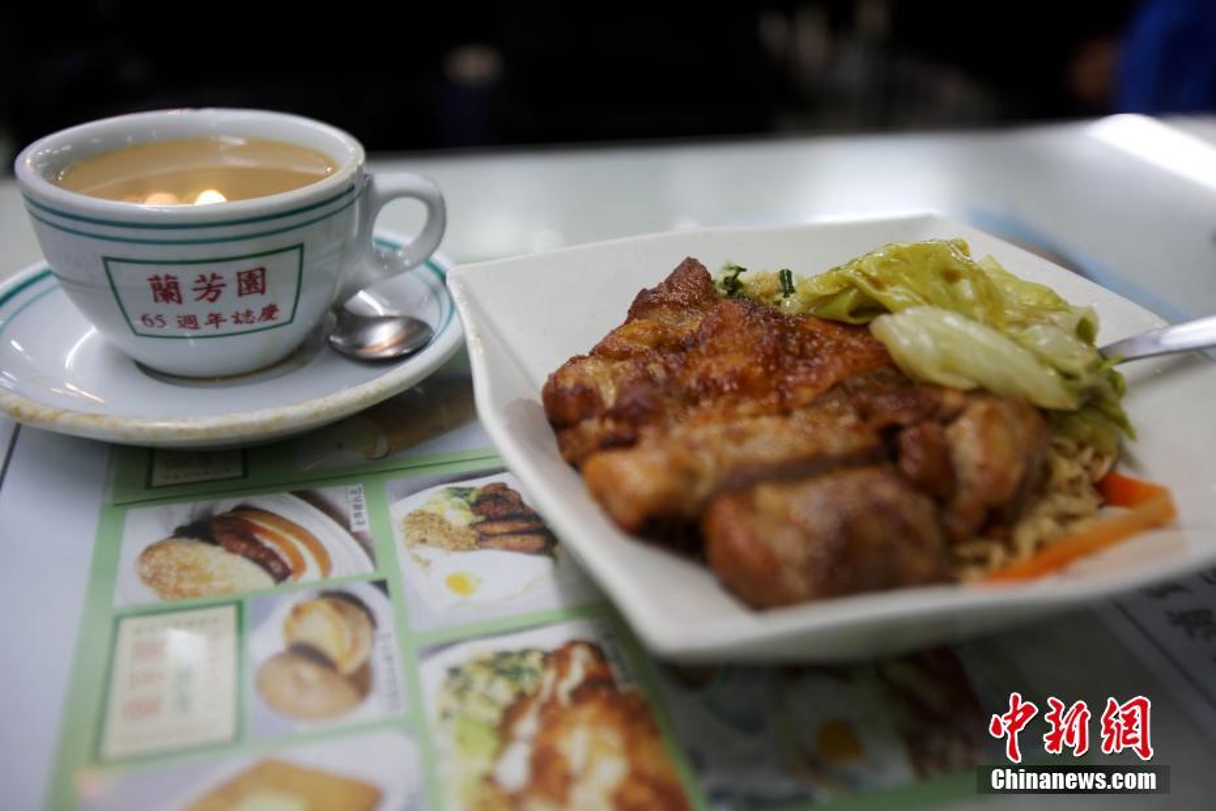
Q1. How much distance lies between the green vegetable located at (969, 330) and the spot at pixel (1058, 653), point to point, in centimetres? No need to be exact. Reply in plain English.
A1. Best guess: 8 centimetres.

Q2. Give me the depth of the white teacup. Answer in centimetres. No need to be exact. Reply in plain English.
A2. Looks like 35 centimetres.

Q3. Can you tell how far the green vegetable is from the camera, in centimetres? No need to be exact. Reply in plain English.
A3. The green vegetable sits about 33 centimetres away.

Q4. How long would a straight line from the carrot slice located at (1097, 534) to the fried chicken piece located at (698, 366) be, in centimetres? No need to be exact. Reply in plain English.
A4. approx 10 centimetres

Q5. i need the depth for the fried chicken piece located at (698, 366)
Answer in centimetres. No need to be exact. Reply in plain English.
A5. 34 centimetres, roughly.

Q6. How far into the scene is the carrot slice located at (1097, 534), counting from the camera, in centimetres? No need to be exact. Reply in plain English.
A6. Close to 31 centimetres.

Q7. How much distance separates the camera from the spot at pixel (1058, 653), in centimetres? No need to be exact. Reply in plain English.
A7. That's 32 centimetres.

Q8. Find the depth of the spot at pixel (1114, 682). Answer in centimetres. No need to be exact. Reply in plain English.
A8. Around 31 centimetres.

